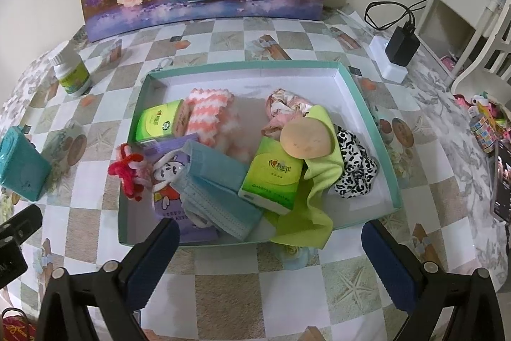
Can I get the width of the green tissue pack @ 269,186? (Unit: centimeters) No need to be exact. 5cm
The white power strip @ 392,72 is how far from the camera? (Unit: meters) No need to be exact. 0.34m
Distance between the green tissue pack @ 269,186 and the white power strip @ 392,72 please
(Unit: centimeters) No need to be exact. 33cm
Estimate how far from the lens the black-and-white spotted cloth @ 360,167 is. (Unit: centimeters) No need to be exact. 22cm
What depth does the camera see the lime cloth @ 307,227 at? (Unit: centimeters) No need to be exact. 20cm
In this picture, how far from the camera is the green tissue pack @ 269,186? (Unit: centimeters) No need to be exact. 19cm
